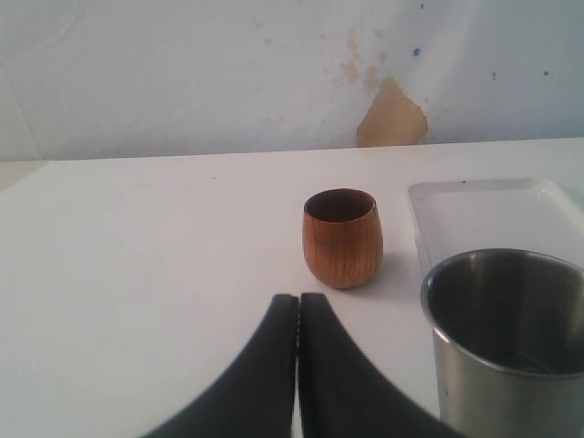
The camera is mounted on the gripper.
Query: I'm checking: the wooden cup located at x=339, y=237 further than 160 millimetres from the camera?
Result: Yes
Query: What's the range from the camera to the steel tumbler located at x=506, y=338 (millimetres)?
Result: ~282 millimetres
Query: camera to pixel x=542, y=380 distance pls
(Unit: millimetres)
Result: ~186 millimetres
